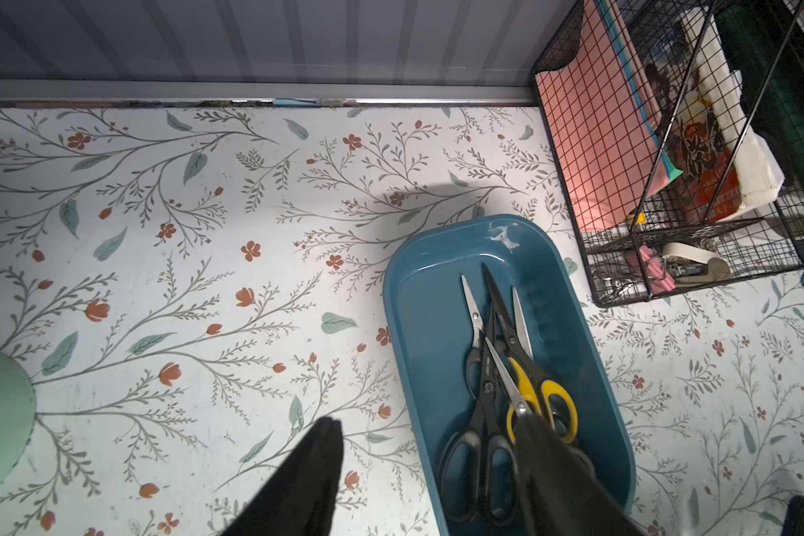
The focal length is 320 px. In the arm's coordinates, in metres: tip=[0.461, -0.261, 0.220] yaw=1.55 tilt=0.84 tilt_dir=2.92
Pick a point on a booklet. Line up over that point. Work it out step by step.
Booklet: pixel (704, 174)
Where the gripper would land: (374, 394)
Error right in the picture ≈ 0.318 m
Error up in the picture ≈ 0.195 m
Picture right, in the arm's axes = (cos(yaw), sin(yaw)) = (cos(1.55), sin(1.55)) = (0.021, 1.000)
Picture up, in the arm's axes = (-sin(yaw), cos(yaw)) = (-1.000, 0.021)
Move = error right · picture right + error up · picture up = 0.318 · (0.021, 1.000) + 0.195 · (-1.000, 0.021) = (-0.188, 0.322) m
Target = tip + move = (0.461, -0.261) + (-0.188, 0.322) = (0.273, 0.061) m
Length of the move = √((-0.188)² + 0.322²) = 0.373 m
Lined up to begin with (within 0.02 m)? 0.373 ≥ 0.02, so no
